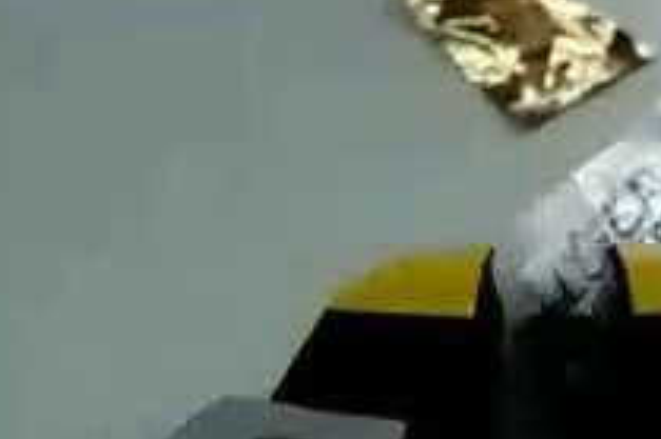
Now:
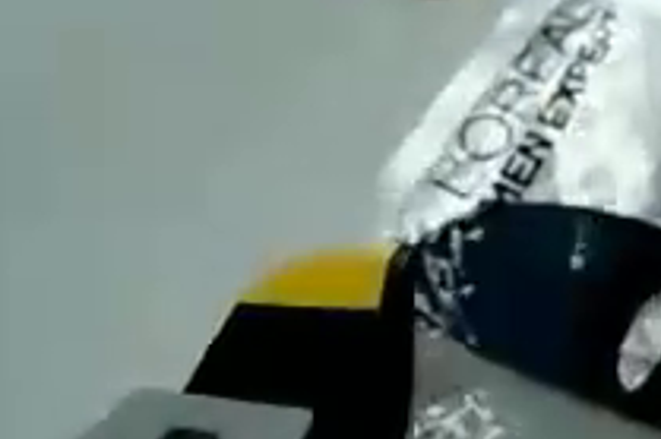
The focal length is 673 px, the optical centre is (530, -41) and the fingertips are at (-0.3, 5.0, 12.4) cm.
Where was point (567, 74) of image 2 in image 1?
[650, 233]
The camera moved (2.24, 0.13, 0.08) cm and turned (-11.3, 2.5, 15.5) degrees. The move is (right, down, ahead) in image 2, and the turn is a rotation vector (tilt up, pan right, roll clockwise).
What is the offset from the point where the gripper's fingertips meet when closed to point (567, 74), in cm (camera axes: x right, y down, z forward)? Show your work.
In image 1: (650, 233)
Lens distortion: too large to triangulate
Depth ≈ 16.1 cm
Right of the camera = (x − centre x) × depth ÷ focal length = (567 − 530) × 16.1 ÷ 673 = 0.9 cm
Down from the camera = (y − centre y) × depth ÷ focal length = (74 − (-41)) × 16.1 ÷ 673 = 2.8 cm
From the fingertips = (right, down, depth) − fingertips = (0.9, 2.8, 16.1) − (-0.3, 5.0, 12.4) = (1.2, -2.2, 3.7) cm
Is that point where the fingertips would close? no
